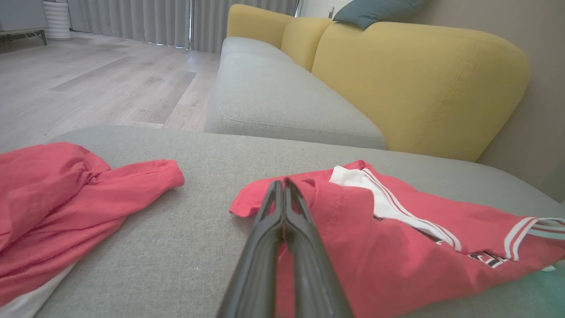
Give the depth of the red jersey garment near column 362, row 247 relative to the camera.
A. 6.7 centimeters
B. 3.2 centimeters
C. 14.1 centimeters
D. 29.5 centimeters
C
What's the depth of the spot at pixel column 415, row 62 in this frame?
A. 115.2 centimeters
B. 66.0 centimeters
B
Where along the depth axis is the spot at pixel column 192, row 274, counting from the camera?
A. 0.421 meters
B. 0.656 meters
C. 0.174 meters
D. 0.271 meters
C
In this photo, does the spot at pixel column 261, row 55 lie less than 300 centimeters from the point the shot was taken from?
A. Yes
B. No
A
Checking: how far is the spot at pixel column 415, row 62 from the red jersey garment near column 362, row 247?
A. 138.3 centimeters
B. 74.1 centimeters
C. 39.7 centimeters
B
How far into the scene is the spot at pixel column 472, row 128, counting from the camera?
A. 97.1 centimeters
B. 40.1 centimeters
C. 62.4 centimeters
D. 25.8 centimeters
C
